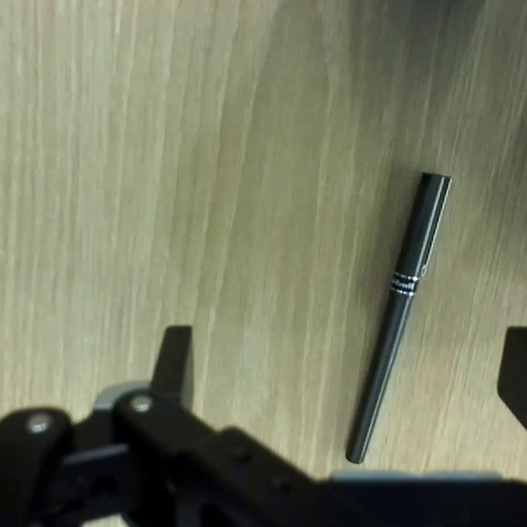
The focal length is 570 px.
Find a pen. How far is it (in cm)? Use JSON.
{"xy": [394, 324], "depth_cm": 24.4}
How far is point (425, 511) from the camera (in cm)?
8.8
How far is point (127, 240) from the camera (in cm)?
24.3
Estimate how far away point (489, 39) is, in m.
0.221
